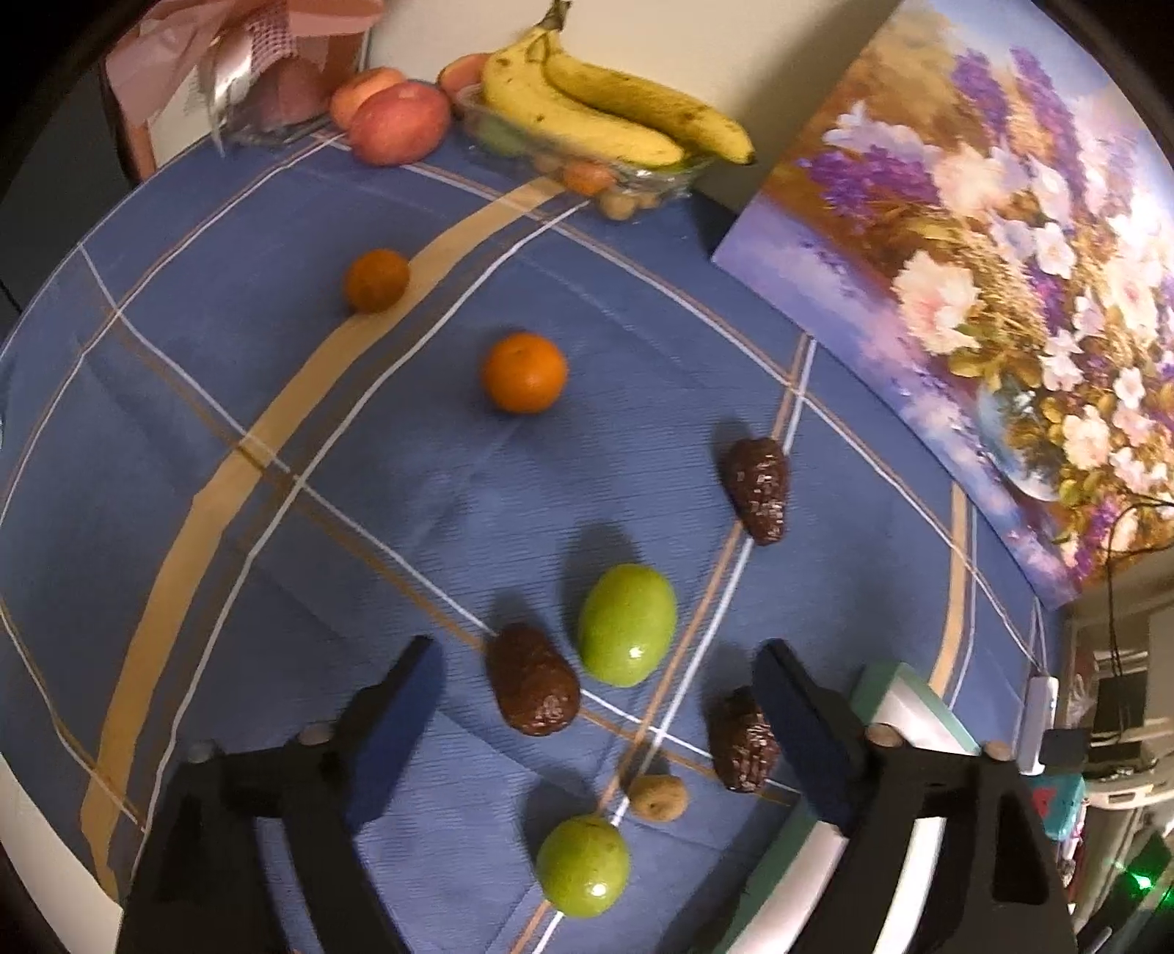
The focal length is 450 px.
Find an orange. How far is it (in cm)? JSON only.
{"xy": [523, 372], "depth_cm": 18.9}
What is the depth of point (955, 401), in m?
0.269
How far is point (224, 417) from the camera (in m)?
0.165
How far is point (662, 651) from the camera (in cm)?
17.3
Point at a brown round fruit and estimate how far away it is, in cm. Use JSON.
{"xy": [658, 796], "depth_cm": 16.4}
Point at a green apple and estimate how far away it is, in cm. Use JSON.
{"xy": [629, 610], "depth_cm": 16.8}
